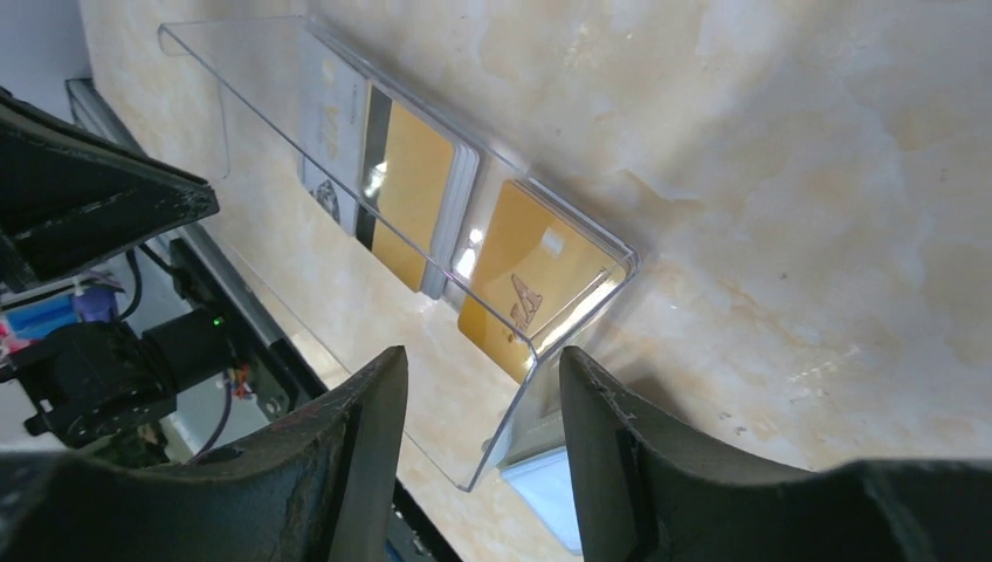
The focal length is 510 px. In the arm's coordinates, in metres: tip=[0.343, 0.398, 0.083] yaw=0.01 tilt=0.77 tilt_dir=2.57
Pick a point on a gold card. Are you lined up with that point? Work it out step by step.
Gold card: at (542, 264)
Spot straight below the gripper: (577, 287)
Error right in the image: about -0.016 m
Error up in the image: about 0.005 m
Image right, in the arm's axes = (cos(yaw), sin(yaw)) = (cos(0.01), sin(0.01)) = (1.000, 0.010)
Image up, in the arm's axes = (-sin(yaw), cos(yaw)) = (-0.010, 1.000)
Move = error right * image right + error up * image up = -0.016 * (1.000, 0.010) + 0.005 * (-0.010, 1.000) = (-0.016, 0.005) m
Target = tip + move = (0.343, 0.398) + (-0.016, 0.005) = (0.327, 0.403) m
Length of the move = sqrt((-0.016)^2 + 0.005^2) = 0.017 m
Lined up (within 0.02 m)? 0.017 < 0.02, so yes
